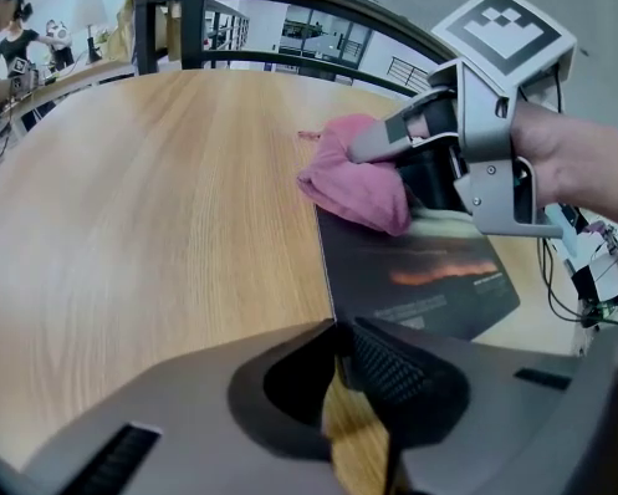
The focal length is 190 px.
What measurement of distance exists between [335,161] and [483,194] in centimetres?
11.2

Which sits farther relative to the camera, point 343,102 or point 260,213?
point 343,102

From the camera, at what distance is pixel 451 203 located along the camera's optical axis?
12.7cm

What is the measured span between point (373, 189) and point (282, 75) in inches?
18.14

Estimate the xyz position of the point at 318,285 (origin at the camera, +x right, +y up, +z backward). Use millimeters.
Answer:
(6, -25, -124)

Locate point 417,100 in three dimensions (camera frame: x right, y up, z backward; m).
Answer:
(0.070, 0.098, -0.089)

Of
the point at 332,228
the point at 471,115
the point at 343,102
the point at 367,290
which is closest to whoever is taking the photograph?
the point at 471,115

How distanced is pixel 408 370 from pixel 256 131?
0.833ft

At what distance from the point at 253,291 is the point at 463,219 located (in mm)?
257

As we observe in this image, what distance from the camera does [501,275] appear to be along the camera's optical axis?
0.159 m

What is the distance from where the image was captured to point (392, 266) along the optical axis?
140mm

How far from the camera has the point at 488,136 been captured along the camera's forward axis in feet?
0.198

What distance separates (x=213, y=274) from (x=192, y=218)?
48 millimetres

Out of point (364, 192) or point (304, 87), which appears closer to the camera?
point (364, 192)

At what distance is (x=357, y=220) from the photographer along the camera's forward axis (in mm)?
141

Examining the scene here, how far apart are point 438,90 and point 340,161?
0.299 ft

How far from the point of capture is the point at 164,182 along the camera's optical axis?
0.456ft

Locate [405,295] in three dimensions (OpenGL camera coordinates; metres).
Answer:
(0.072, -0.038, -0.129)

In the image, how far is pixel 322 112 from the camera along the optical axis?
269 millimetres

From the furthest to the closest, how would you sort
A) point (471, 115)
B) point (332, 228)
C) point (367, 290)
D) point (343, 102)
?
point (343, 102)
point (332, 228)
point (367, 290)
point (471, 115)

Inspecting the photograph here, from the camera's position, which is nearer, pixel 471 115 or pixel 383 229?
pixel 471 115

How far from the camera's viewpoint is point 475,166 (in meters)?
0.077

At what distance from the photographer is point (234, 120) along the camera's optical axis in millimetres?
206
